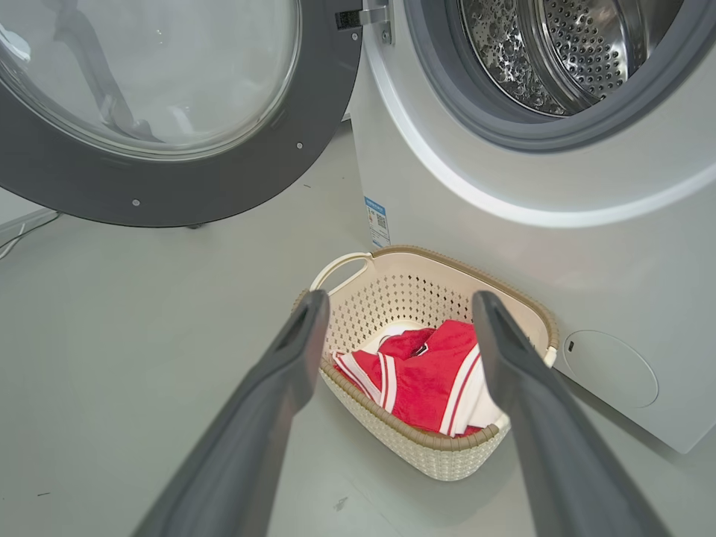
[INFO] camera-to-point 25,171 distance: 0.352 m.
[INFO] the washing machine at pixel 579,261 or point 270,409 farther away: The washing machine at pixel 579,261.
[INFO] the basket at pixel 431,454 depth: 0.332 m.
[INFO] depth margin point 310,438 over point 50,164: 0.106 m.
[INFO] depth reading for point 247,55: 0.407 m.
[INFO] deeper of point 278,172 and point 295,388: Point 278,172.
